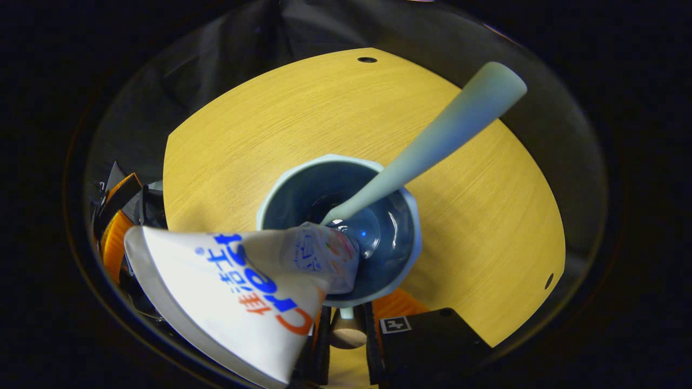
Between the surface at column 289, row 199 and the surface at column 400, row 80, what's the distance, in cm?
About 41.1 centimetres, straight-line.
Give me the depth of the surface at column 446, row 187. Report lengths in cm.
Close to 22.1 centimetres.
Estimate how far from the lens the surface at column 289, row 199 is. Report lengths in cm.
9.9 centimetres or so.
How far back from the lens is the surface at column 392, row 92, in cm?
Depth: 28.5 centimetres.
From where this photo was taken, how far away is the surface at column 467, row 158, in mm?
236 millimetres or so.
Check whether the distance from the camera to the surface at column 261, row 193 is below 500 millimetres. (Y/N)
Y
